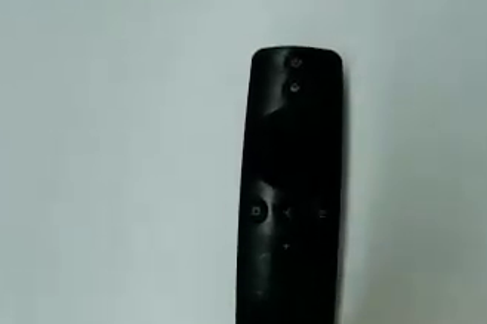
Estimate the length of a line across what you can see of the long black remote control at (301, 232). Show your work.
Physical span: about 3.5 cm
Edges: (238, 230), (337, 234)
Span in the image = sqrt((337 - 238)^2 + (234 - 230)^2) = 99 px
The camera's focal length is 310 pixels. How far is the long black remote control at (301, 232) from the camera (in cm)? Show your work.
Depth = focal length * physical span / span in the image = 310 * 3.5 / 99 = 11.0 cm
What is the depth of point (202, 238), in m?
0.13
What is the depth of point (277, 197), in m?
0.11
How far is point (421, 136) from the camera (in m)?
0.13
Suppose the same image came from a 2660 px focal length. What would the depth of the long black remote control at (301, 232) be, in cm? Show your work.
Depth = focal length * physical span / span in the image = 2660 * 3.5 / 99 = 94.0 cm
